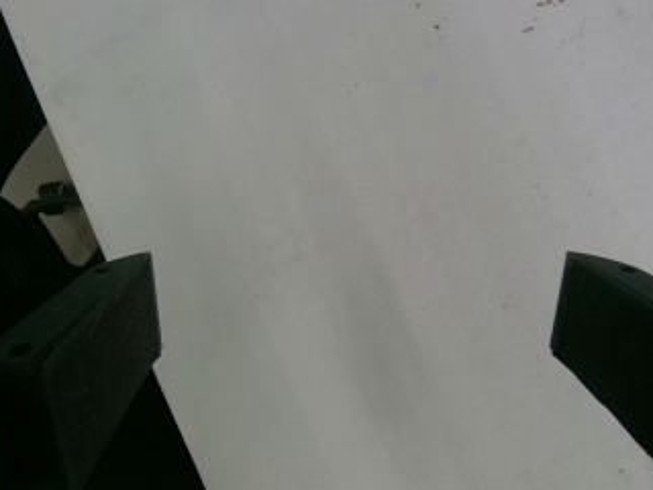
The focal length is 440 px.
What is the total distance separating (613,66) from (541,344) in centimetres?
13.2

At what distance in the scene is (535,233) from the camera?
0.208 m

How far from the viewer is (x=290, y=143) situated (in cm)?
20.8

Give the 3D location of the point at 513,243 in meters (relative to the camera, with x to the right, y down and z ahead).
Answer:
(0.087, 0.000, 0.208)

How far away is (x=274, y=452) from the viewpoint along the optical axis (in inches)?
8.31

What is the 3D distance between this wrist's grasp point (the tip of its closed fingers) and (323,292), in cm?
9.8

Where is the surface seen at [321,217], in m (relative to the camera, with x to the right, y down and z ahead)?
(-0.003, -0.013, 0.209)

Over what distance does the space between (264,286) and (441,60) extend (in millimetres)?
134

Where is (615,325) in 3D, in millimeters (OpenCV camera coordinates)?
(53, 15, 83)

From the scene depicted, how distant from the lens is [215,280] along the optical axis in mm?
210

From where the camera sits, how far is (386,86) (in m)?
0.207

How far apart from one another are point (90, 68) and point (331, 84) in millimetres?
116

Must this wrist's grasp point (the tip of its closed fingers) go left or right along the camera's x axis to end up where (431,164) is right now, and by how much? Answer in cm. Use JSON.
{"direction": "right", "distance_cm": 4.3}

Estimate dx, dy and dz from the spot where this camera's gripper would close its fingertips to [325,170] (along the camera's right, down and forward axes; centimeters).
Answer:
(-0.7, -4.3, 9.6)

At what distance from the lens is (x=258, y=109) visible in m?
0.208

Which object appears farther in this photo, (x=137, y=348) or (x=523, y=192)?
(x=523, y=192)

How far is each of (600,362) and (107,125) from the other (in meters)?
0.216

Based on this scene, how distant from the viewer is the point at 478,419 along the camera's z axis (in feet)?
0.688

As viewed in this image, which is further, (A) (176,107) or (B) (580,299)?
(A) (176,107)

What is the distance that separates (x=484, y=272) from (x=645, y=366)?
0.134 metres

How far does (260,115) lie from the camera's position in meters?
0.208

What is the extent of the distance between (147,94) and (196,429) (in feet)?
0.534

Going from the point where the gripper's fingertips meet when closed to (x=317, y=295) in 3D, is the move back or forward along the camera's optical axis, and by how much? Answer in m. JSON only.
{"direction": "forward", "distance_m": 0.097}

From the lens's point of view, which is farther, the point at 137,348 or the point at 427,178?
the point at 427,178

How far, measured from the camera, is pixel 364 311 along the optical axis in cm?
20.9
